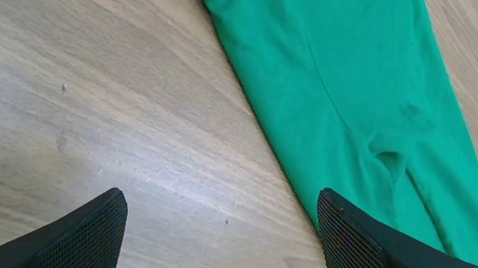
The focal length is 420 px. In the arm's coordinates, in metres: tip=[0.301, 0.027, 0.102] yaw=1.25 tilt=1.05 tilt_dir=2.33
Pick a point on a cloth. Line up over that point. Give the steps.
Cloth: at (314, 2)
Going straight down, the gripper lands at: (116, 175)
Error right in the image ≈ 0.147 m
Error up in the image ≈ 0.118 m
Image right, in the arm's axes = (cos(yaw), sin(yaw)) = (cos(1.25), sin(1.25)) = (0.315, 0.949)
Image up, in the arm's axes = (-sin(yaw), cos(yaw)) = (-0.949, 0.315)
Move = error right * image right + error up * image up = 0.147 * (0.315, 0.949) + 0.118 * (-0.949, 0.315) = (-0.066, 0.177) m
Target = tip + move = (0.301, 0.027) + (-0.066, 0.177) = (0.235, 0.204) m
Distance to move = sqrt((-0.066)^2 + 0.177^2) = 0.189 m
Lined up to begin with (within 0.02 m)? 0.189 >= 0.02, so no
